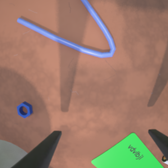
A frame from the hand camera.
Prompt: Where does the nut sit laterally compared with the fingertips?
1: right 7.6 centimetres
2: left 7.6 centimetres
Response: 2

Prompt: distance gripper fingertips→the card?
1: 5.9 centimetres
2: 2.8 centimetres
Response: 1

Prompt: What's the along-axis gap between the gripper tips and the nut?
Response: 1.3 centimetres.

